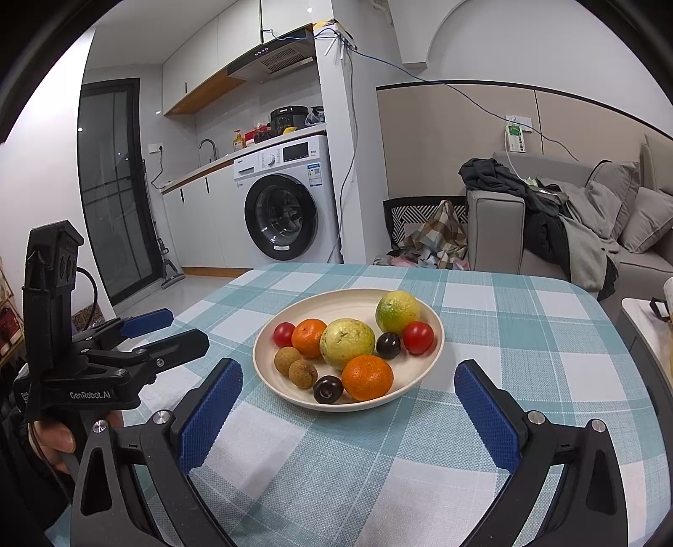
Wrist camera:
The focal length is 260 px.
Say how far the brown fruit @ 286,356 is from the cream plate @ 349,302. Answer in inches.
5.3 inches
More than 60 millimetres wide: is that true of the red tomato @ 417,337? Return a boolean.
False
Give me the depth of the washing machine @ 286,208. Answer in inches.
59.3 inches
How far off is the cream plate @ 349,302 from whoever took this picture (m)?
0.346 metres
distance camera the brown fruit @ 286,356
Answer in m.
0.235 metres
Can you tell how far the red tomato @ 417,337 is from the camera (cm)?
23.9 centimetres
